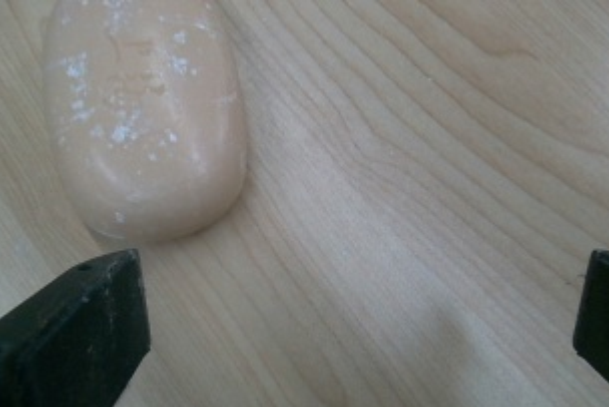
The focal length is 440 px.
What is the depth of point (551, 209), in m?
0.14
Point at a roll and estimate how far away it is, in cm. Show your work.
Position in the image: (145, 115)
Edges: (49, 125), (246, 116)
Size in pixels = sqrt((246 - 49)^2 + (125 - 116)^2) = 197 px
Actual size ≈ 5.5 cm
Distance = focal length * actual size / size in pixels = 440 * 5.5 / 197 = 12.3 cm
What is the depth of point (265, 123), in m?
0.15
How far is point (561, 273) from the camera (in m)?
0.14
